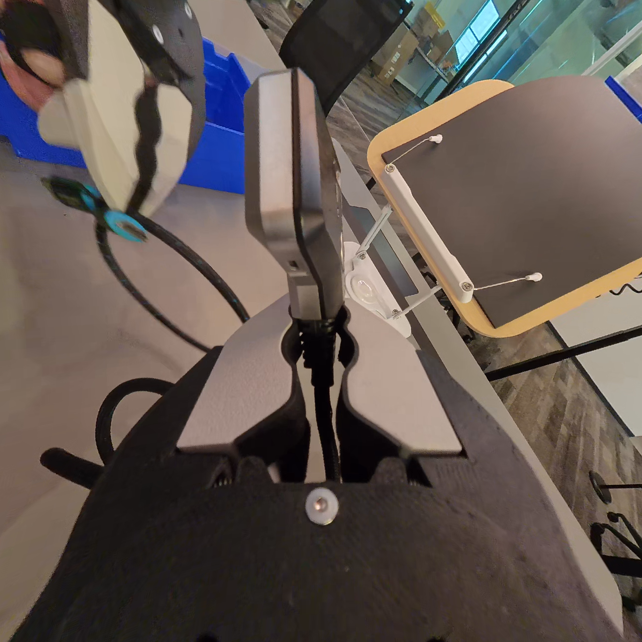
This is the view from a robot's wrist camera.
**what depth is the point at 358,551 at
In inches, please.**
1.7 inches

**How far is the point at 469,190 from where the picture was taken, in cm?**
36.2 centimetres

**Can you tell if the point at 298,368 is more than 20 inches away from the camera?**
no

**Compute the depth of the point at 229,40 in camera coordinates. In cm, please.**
71.3 centimetres

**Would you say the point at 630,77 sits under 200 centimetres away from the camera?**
yes

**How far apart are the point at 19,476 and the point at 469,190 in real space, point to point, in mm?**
525 millimetres

